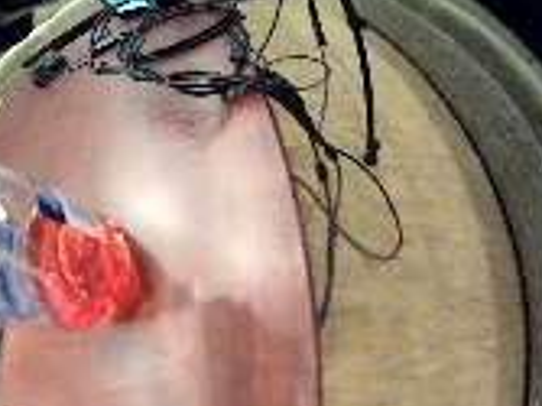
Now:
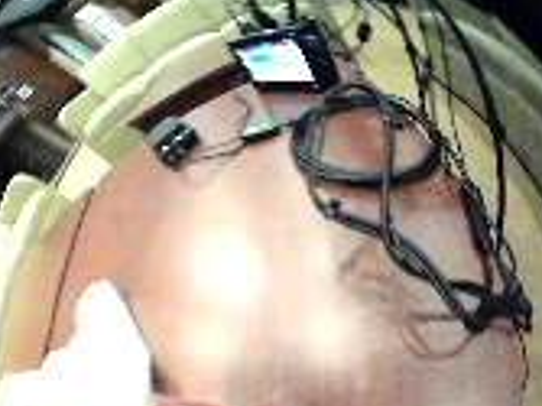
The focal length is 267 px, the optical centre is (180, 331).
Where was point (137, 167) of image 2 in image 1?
[18, 94]
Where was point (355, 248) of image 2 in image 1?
[146, 91]
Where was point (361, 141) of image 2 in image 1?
[177, 31]
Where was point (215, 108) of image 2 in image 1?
[86, 36]
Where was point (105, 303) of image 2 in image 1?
out of view
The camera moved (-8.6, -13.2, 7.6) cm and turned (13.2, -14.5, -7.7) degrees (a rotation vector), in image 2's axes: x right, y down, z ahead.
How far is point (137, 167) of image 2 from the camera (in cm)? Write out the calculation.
Match in image 1: (18, 94)
Lens distortion: too large to triangulate
Depth by eye ≈ 45.2 cm
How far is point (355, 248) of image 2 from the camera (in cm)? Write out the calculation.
Match in image 1: (146, 91)
Lens distortion: too large to triangulate
Depth by eye ≈ 17.4 cm
